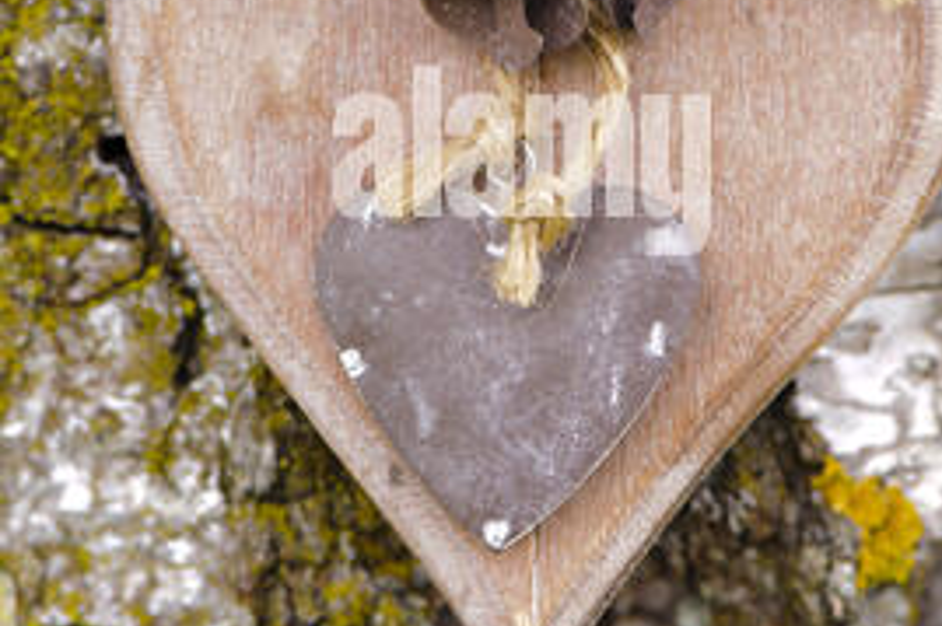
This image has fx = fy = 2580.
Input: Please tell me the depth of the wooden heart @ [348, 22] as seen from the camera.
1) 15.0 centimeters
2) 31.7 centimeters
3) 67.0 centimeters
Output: 2
